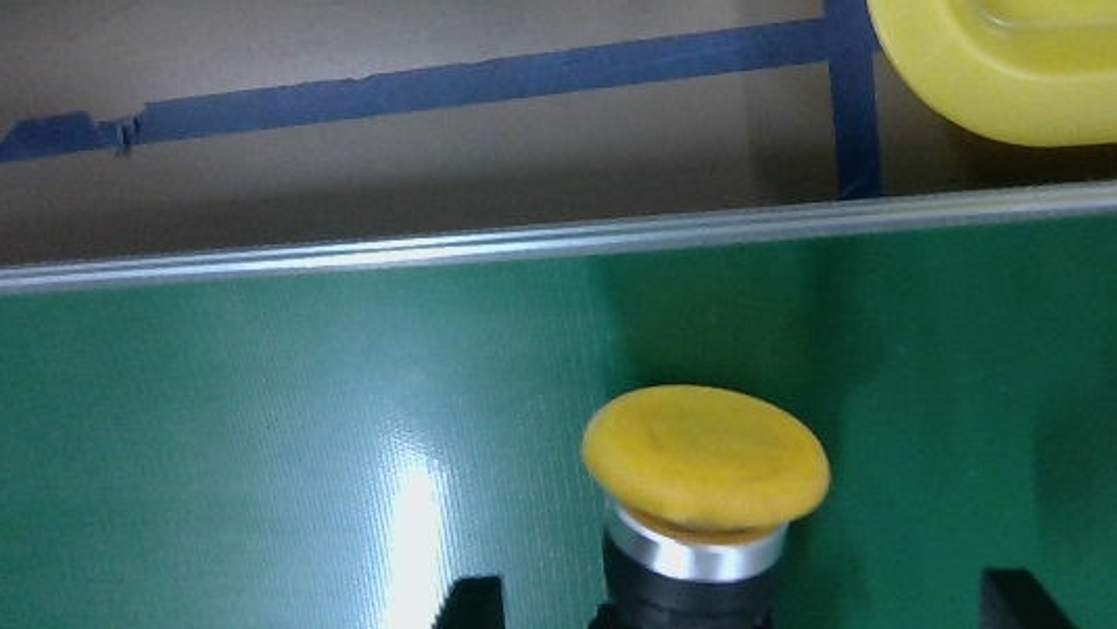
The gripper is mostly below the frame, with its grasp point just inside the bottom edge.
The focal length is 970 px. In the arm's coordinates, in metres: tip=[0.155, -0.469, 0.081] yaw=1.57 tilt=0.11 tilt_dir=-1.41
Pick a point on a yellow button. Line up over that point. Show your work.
Yellow button: pixel (692, 458)
Going straight down, the gripper lands at: (737, 611)
Offset right in the image: about -0.007 m
Offset up in the image: about 0.027 m
Image right, in the arm's axes = (cos(yaw), sin(yaw)) = (cos(1.57), sin(1.57)) = (0.001, 1.000)
Image up, in the arm's axes = (-sin(yaw), cos(yaw)) = (-1.000, 0.001)
Move = offset right * image right + offset up * image up = -0.007 * (0.001, 1.000) + 0.027 * (-1.000, 0.001) = (-0.027, -0.007) m
New position = tip + move = (0.155, -0.469) + (-0.027, -0.007) = (0.128, -0.476) m
Distance to move = sqrt((-0.027)^2 + (-0.007)^2) = 0.028 m
Lined up to begin with (within 0.02 m)? 0.028 >= 0.02, so no
